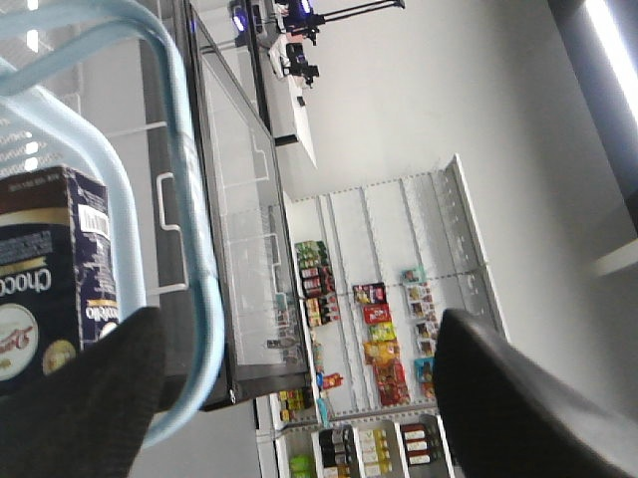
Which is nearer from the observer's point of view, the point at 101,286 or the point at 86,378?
the point at 86,378

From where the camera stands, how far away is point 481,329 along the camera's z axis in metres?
0.11

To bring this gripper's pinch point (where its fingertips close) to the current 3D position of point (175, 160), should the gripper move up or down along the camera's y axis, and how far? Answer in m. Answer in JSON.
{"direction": "up", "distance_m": 0.052}

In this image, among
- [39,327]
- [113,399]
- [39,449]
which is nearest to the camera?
[39,449]

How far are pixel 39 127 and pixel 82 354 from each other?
25.2 cm

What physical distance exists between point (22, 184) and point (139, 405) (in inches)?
9.00

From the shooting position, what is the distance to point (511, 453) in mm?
84

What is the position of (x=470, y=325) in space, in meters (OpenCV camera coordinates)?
(0.035, 0.023, 0.107)

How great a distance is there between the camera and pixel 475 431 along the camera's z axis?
9.9cm

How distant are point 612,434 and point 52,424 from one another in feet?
0.26

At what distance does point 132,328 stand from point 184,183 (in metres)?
0.09

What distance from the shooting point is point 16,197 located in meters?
0.28

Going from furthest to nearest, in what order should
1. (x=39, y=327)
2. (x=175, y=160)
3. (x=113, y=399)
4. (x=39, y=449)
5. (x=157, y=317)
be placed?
1. (x=39, y=327)
2. (x=175, y=160)
3. (x=157, y=317)
4. (x=113, y=399)
5. (x=39, y=449)

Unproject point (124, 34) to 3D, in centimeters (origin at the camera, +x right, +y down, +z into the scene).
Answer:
(-8.1, -8.1, 22.1)

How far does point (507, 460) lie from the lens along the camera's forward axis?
0.279 ft

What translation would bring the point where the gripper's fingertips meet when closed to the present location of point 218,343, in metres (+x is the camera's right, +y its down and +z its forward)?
(-0.033, 0.016, 0.061)

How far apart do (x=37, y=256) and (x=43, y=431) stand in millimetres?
232

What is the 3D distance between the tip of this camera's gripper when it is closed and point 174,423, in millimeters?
110

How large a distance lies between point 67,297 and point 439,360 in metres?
0.21

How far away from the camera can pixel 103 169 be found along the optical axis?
1.080 ft

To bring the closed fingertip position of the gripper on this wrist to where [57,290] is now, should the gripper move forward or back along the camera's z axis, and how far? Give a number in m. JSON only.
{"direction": "forward", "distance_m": 0.143}

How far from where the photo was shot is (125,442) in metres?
0.09

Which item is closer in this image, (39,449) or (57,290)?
(39,449)

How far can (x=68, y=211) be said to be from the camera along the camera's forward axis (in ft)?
0.89

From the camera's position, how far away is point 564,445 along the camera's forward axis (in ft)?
0.22

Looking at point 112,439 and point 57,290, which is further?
point 57,290

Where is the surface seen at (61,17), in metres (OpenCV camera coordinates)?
(-0.109, -0.089, 0.220)
